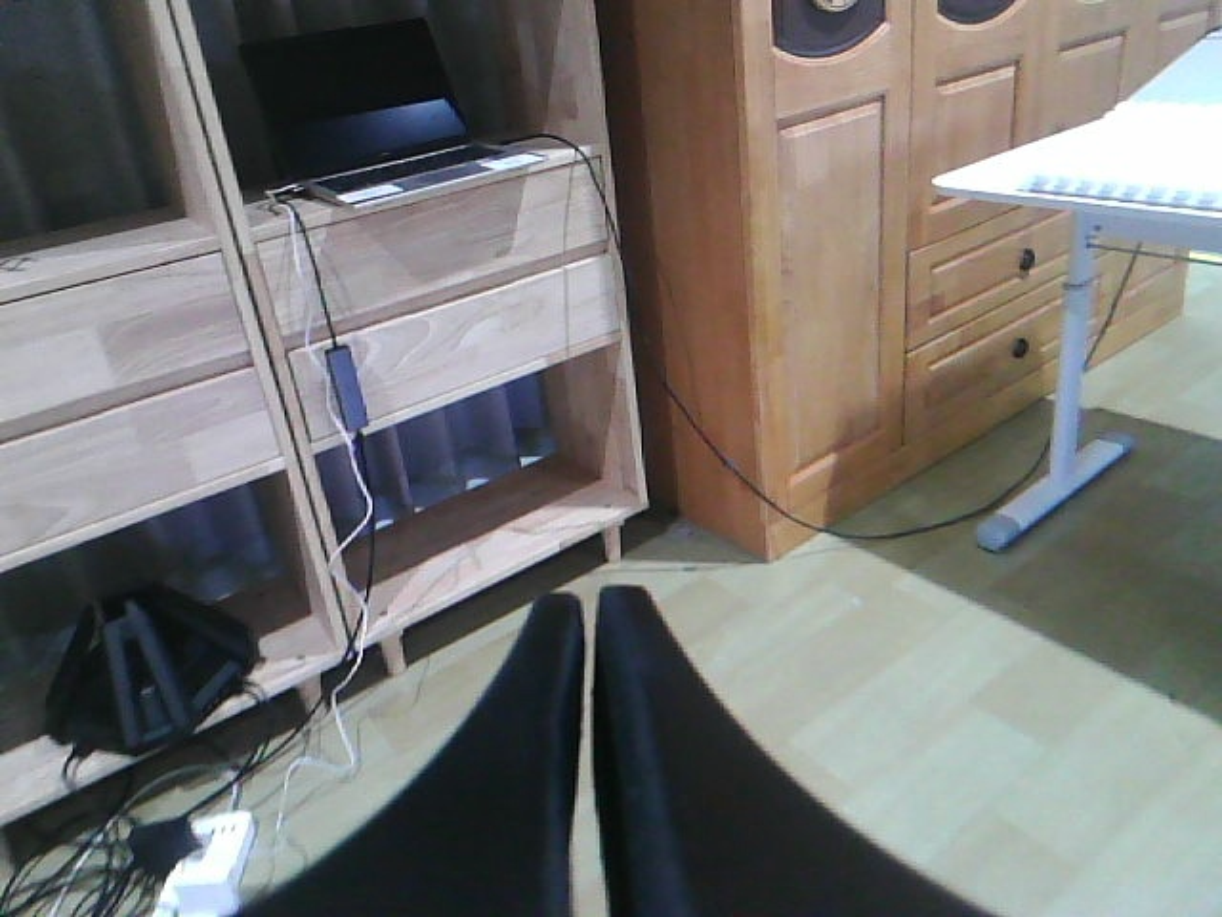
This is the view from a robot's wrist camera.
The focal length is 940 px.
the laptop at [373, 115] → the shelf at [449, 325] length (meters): 0.34
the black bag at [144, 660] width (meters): 0.23
